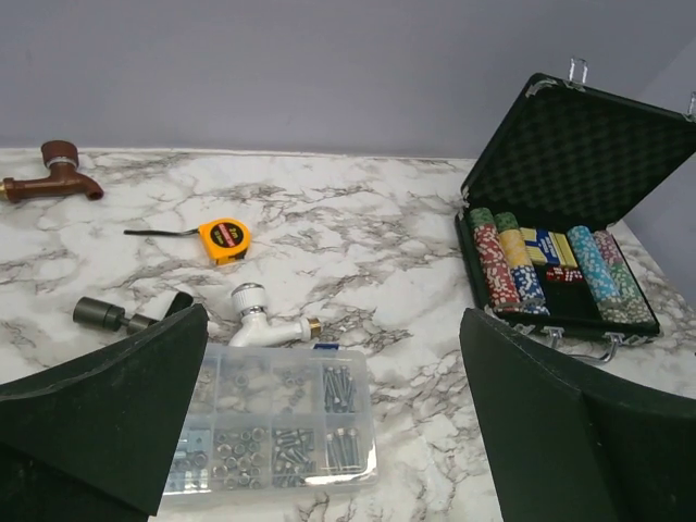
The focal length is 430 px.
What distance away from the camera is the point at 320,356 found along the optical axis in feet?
1.454

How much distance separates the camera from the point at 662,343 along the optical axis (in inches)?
26.21

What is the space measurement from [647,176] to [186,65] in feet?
2.257

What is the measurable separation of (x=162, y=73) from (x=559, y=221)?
63.4cm

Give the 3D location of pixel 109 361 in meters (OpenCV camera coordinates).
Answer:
(-0.055, 0.022, 0.096)

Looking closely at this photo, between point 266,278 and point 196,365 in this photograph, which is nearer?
point 196,365

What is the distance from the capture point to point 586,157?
2.042ft

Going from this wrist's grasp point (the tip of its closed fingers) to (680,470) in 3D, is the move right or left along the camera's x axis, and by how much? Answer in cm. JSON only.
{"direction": "right", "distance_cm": 4.9}

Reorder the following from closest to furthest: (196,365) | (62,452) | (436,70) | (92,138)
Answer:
(62,452)
(196,365)
(92,138)
(436,70)

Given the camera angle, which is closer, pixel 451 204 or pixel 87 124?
pixel 87 124

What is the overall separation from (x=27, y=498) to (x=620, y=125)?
694 millimetres

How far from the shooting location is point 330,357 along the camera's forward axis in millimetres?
446

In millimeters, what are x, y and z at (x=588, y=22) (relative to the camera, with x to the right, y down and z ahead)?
(357, -366, 632)

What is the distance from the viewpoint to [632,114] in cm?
55.6

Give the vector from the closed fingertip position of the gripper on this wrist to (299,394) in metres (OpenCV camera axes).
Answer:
(-0.044, 0.106, 0.267)

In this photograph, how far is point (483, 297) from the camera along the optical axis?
0.579 m

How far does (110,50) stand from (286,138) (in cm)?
25.4

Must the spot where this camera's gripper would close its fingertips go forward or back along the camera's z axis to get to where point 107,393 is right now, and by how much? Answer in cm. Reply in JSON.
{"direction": "back", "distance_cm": 5.9}

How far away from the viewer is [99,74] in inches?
19.71

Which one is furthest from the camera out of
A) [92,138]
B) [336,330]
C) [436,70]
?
[436,70]

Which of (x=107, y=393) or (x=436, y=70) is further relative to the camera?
(x=436, y=70)

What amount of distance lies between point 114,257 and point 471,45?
1.821 feet

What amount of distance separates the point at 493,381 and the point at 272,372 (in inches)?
13.08

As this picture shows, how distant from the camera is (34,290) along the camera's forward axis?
0.442 meters

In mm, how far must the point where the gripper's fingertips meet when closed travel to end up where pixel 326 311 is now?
381

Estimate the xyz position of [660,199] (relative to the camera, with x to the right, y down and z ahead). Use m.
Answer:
(0.585, -0.126, 0.795)

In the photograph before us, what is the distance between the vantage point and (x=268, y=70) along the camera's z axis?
1.827 feet
